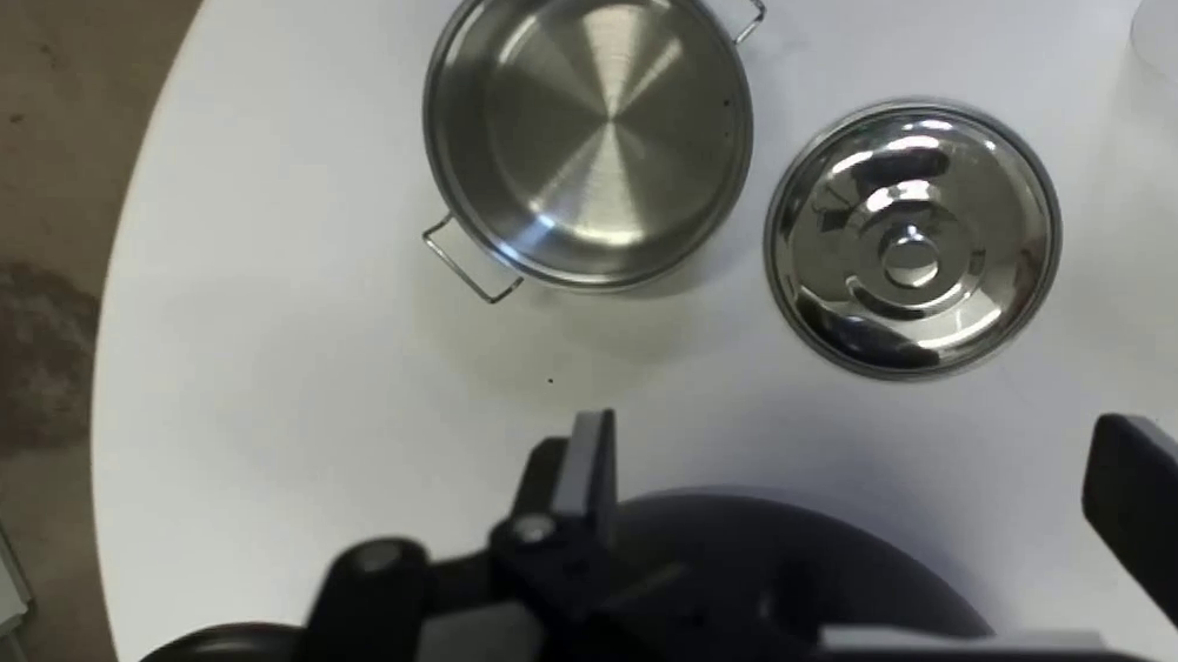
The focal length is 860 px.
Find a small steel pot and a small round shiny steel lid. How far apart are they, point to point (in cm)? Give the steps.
Small steel pot: pixel (587, 104), depth ≈ 29.0 cm
Small round shiny steel lid: pixel (912, 239), depth ≈ 28.4 cm
Offset in the image plane ≈ 11.7 cm
Depth offset = 29.0 − 28.4 = 0.6 cm
Distance = √(offset in the image plane² + depth offset²) = √(11.7² + 0.6²) = 11.7 cm
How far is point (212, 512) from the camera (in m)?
0.382
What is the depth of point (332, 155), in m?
0.315
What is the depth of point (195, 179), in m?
0.326
